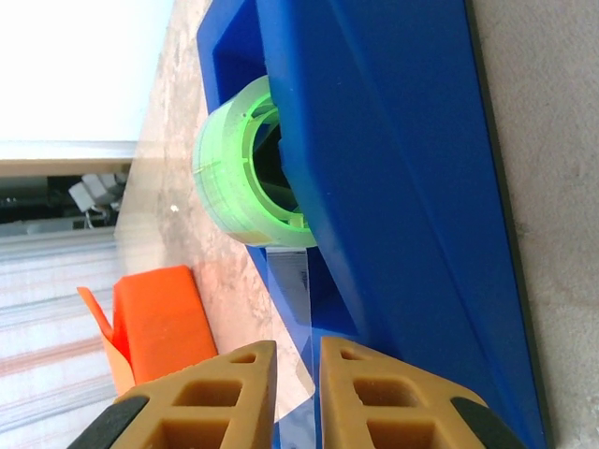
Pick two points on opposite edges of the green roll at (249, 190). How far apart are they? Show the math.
True size ≈ 3.6 cm
Edge pixels: (224, 103), (265, 246)
Apparent size = √((265 - 224)² + (246 - 103)²) = 149 px
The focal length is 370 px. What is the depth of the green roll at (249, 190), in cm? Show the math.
Depth = focal length × true size / apparent size = 370 × 3.6 / 149 = 8.9 cm
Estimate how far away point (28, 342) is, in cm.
75.0
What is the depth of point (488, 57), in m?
0.107
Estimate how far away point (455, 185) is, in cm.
9.2
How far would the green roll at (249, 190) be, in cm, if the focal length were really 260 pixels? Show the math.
Depth = focal length × true size / apparent size = 260 × 3.6 / 149 = 6.3 cm
